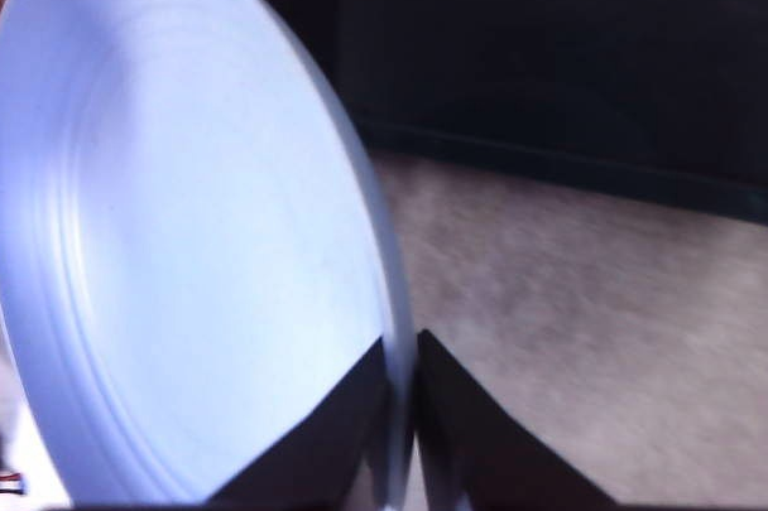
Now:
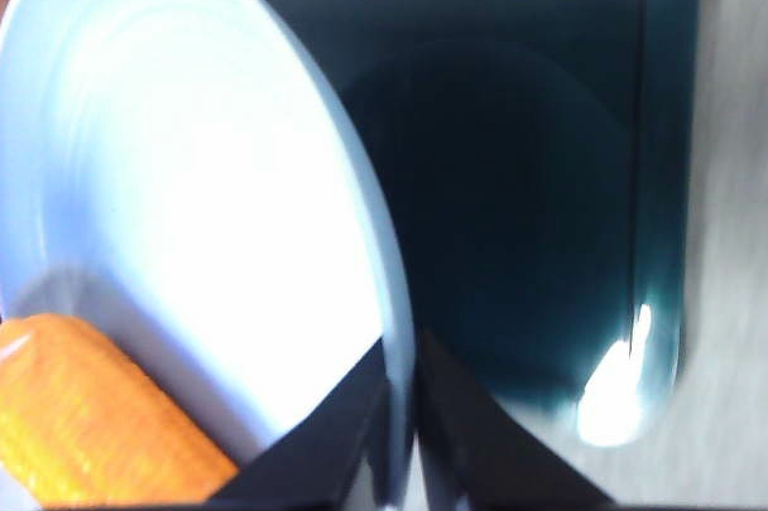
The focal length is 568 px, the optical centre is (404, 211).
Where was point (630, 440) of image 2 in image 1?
out of view
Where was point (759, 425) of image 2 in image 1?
out of view
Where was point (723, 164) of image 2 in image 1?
out of view
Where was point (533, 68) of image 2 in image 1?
out of view
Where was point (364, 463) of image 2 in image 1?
on the gripper
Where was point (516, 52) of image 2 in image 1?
out of view
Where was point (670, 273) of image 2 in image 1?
out of view
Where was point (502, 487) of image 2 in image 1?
on the gripper
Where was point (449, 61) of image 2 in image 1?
out of view
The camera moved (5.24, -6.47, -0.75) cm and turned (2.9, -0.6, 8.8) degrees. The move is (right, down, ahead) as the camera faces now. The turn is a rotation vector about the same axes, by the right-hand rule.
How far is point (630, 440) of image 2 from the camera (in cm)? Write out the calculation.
Same point in image 1: out of view, so can't triangulate
Depth: about 16.7 cm
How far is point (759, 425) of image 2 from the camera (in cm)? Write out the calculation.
Same point in image 1: out of view, so can't triangulate
Depth: about 14.8 cm
